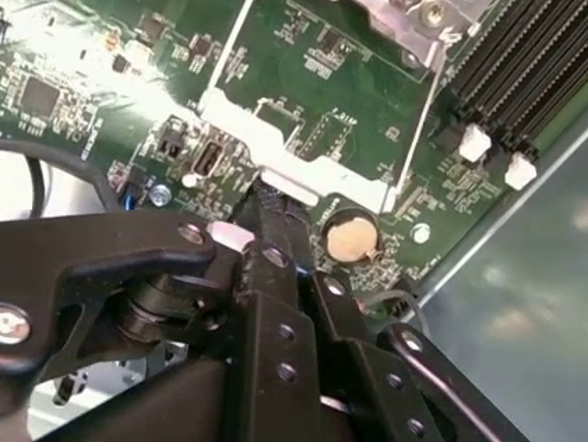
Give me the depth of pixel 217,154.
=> 183 millimeters
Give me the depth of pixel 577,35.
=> 186 millimeters
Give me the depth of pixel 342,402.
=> 95 millimeters
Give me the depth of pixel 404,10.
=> 173 millimeters
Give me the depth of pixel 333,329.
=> 112 millimeters
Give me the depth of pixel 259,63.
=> 182 millimeters
